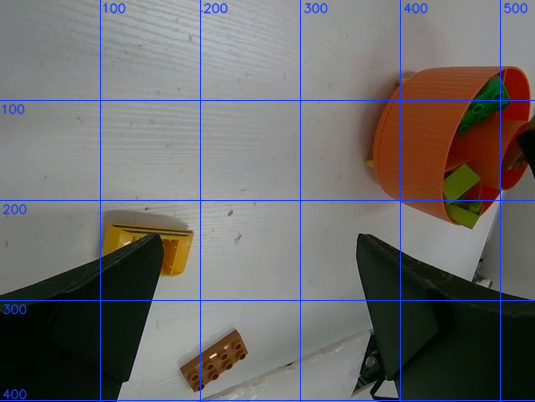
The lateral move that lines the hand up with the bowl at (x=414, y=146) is 135 millimetres to the right.
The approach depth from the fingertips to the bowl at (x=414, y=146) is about 141 millimetres.
